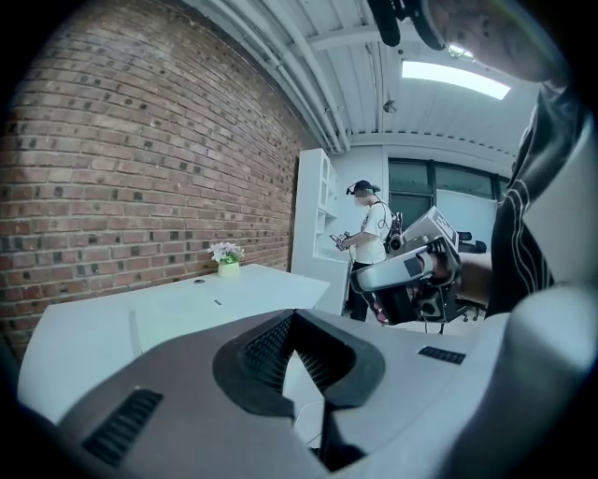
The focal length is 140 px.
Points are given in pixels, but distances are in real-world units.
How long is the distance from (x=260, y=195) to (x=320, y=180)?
0.682 meters

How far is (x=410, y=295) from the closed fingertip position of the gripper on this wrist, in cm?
14.0

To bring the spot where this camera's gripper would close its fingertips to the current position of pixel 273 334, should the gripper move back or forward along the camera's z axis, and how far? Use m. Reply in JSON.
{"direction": "back", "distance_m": 0.024}

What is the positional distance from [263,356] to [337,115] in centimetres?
218.2

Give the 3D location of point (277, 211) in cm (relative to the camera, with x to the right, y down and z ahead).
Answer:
(-17.8, -26.9, 135.3)

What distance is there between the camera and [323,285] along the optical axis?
2.471 ft

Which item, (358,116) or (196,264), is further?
(358,116)

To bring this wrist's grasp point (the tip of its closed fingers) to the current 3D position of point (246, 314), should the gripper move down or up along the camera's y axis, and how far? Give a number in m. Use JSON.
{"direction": "down", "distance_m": 0.208}

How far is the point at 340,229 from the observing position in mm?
2335

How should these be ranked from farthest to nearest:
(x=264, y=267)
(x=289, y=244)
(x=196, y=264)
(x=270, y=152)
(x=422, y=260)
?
(x=289, y=244) > (x=270, y=152) > (x=264, y=267) > (x=196, y=264) > (x=422, y=260)

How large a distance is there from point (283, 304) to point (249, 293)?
0.174 meters

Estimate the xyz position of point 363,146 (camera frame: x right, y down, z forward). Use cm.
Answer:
(126.2, -176.1, 224.4)

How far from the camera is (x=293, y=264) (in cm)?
154.8

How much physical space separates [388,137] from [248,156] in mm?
2544

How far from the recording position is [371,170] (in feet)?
7.316

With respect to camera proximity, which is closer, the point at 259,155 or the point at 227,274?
the point at 227,274

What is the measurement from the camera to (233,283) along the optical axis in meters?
0.678

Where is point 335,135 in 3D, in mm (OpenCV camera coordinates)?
(615, -1618, 1858)

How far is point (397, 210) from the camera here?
229.7 cm

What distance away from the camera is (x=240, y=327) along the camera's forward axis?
0.076 m

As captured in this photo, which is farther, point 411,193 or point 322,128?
point 411,193

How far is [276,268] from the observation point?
4.641ft

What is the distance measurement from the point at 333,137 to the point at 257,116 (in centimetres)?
145.1

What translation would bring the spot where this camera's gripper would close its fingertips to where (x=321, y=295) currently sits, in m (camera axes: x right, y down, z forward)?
(0.115, 0.214, 0.536)

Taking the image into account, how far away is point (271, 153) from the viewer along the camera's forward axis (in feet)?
3.765

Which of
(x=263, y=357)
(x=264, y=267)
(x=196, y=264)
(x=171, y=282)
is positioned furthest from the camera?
(x=264, y=267)

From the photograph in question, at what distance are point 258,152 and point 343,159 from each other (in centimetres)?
202.2
